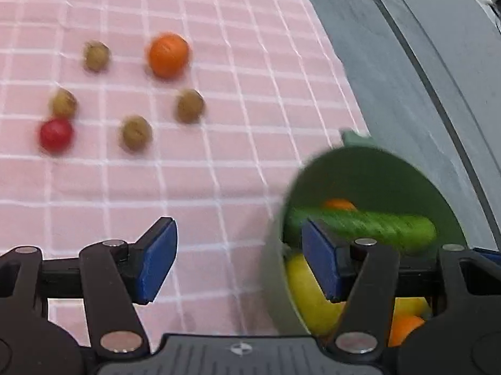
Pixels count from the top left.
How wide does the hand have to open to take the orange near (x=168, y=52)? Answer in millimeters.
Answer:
39 millimeters, roughly.
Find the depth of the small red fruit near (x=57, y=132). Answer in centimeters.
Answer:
I'd say 28.9 centimeters.
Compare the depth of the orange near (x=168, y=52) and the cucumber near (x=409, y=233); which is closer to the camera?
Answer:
The nearer one is the cucumber.
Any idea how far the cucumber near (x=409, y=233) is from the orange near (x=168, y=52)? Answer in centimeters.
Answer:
About 26.7 centimeters, straight-line.
